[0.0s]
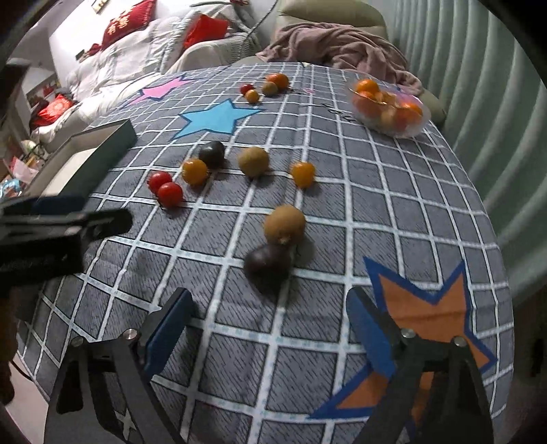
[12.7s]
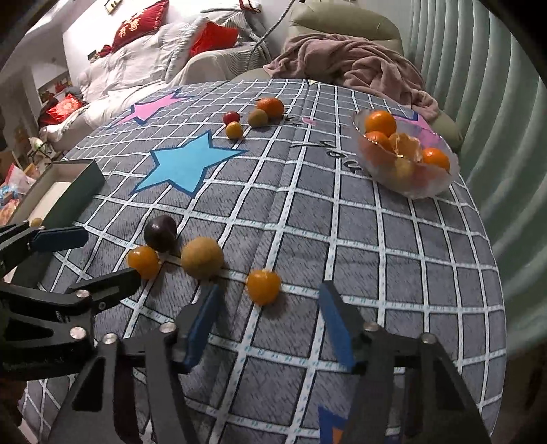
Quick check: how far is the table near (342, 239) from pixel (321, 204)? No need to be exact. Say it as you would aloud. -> four centimetres
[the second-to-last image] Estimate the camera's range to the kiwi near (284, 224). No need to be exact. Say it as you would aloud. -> twelve centimetres
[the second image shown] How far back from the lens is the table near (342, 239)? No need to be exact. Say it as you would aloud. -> fifteen centimetres
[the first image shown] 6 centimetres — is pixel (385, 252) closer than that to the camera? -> no
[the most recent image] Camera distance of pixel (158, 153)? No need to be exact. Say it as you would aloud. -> twenty-three centimetres
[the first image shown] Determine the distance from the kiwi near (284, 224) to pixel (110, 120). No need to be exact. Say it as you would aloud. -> forty-eight centimetres
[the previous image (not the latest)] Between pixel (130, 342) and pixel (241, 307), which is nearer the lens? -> pixel (130, 342)
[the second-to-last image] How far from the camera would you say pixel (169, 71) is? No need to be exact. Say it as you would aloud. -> seventy-five centimetres
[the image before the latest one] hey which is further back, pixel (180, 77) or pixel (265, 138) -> pixel (180, 77)
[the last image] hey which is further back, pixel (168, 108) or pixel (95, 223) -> pixel (168, 108)
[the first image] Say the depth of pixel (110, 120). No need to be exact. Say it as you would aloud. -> thirty-two centimetres
